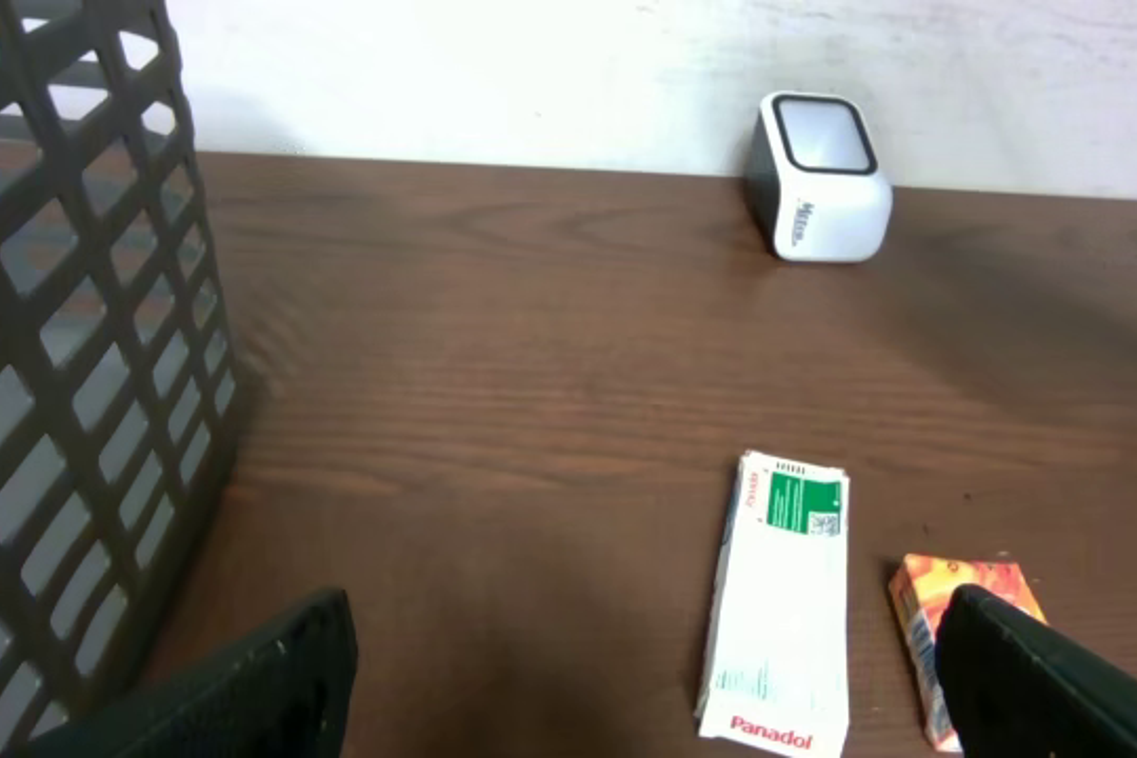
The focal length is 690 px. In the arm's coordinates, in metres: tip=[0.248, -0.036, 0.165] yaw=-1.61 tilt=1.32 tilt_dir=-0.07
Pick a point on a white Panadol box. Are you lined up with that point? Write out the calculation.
White Panadol box: pixel (775, 672)
Spot straight below the gripper: below the image
Error right in the image ~ 0.069 m
Error up in the image ~ 0.073 m
Image right, in the arm's axes = (cos(yaw), sin(yaw)) = (cos(-1.61), sin(-1.61)) = (-0.039, -0.999)
Image up, in the arm's axes = (-sin(yaw), cos(yaw)) = (0.999, -0.039)
Move = error right * image right + error up * image up = 0.069 * (-0.039, -0.999) + 0.073 * (0.999, -0.039) = (0.070, -0.072) m
Target = tip + move = (0.248, -0.036) + (0.070, -0.072) = (0.318, -0.108) m
Distance to move = sqrt(0.070**2 + (-0.072)**2) = 0.100 m
Lined up (within 0.02 m)? 0.100 >= 0.02, so no
